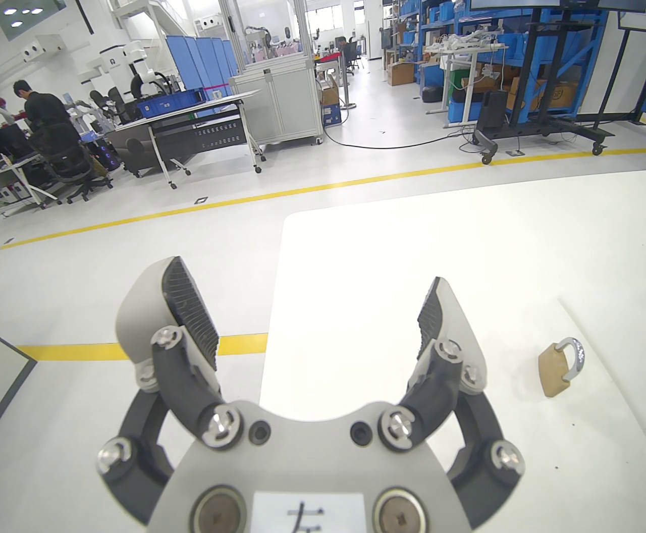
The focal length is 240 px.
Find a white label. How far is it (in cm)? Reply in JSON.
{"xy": [276, 511], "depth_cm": 4.7}
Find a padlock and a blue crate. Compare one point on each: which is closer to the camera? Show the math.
Padlock: pixel (555, 374), depth ~ 22.0 cm
Blue crate: pixel (155, 106), depth ~ 220.1 cm
Depths: 22.0 < 220.1
Closer to the camera: padlock
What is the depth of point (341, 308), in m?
0.343
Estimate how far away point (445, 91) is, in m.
3.112
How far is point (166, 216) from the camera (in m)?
2.157
